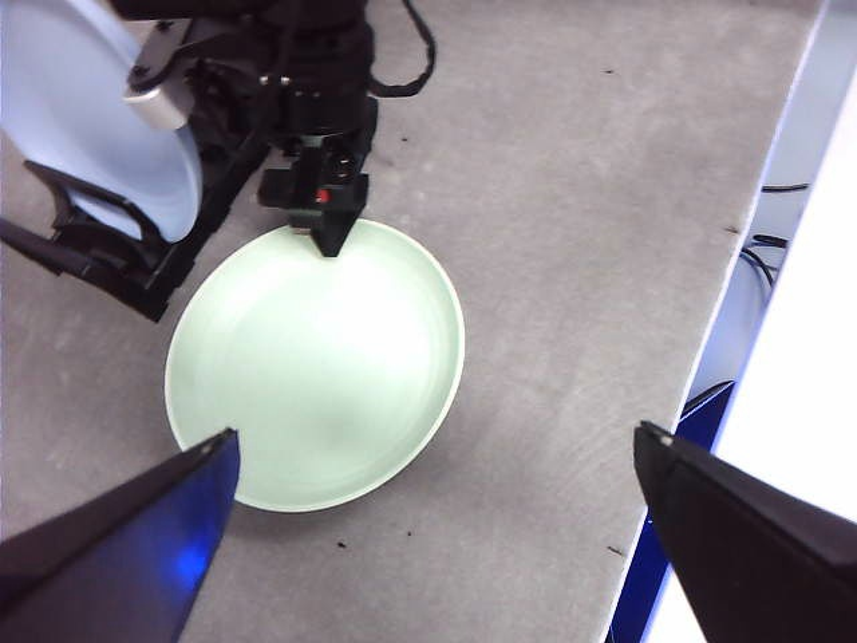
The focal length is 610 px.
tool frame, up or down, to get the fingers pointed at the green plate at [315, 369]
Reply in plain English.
In the end effector's frame, pointing straight at the green plate at [315, 369] requires the gripper to move down.
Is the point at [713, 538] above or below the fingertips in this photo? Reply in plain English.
The point at [713, 538] appears below the fingertips in the photo.
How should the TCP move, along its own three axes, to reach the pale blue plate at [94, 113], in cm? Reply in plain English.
It's 24.1 cm left, 5.9 cm up and 33.6 cm forward.
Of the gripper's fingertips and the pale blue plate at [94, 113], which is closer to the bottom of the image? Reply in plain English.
The gripper's fingertips are nearer the bottom of the image than the pale blue plate at [94, 113].
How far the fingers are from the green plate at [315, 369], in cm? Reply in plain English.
Distance is 29.4 cm.
